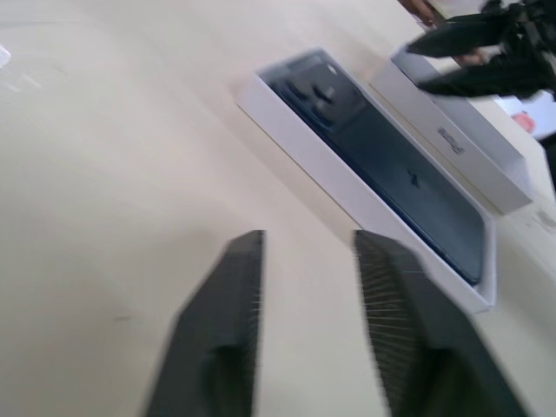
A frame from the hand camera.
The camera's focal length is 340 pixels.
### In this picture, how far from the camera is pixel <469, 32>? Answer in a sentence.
Pixel <469, 32> sits 221 mm from the camera.

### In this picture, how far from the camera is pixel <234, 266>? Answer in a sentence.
Pixel <234, 266> sits 74 mm from the camera.

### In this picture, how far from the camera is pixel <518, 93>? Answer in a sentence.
Pixel <518, 93> sits 229 mm from the camera.

